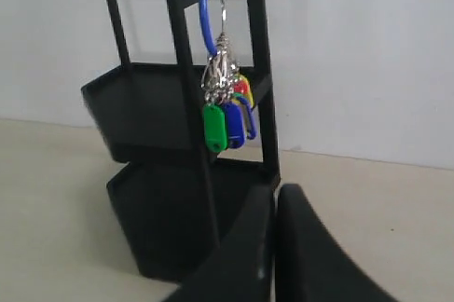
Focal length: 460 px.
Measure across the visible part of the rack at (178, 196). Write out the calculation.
Physical size: about 24.0 cm
Edge pixels: (85, 103), (272, 88)
Size in the image = sqrt((272 - 85)^2 + (103 - 88)^2) = 188 px
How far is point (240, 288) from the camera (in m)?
0.071
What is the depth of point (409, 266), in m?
0.528
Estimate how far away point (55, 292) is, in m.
0.524
